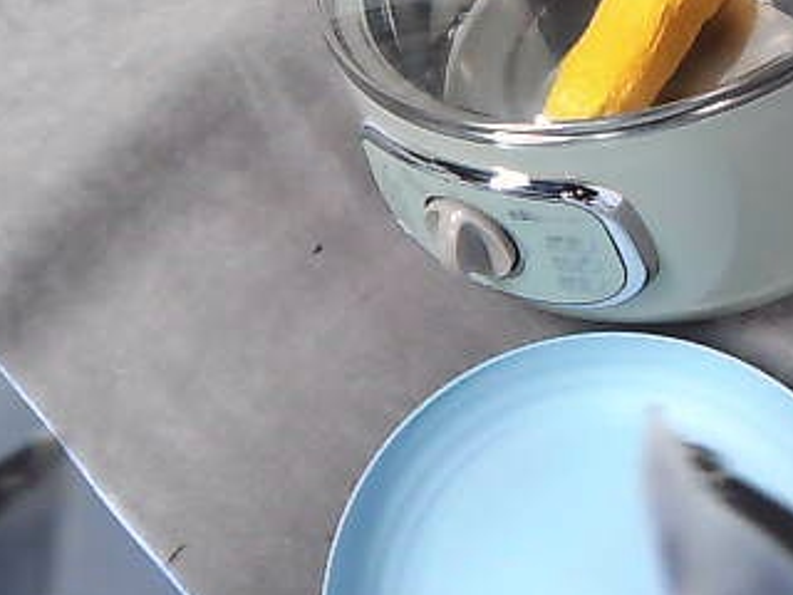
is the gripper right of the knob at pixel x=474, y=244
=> No.
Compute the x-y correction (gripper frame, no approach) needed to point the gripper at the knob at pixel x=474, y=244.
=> Right: 4cm / down: 7cm.
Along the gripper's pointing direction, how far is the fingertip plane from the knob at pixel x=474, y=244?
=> 26cm.
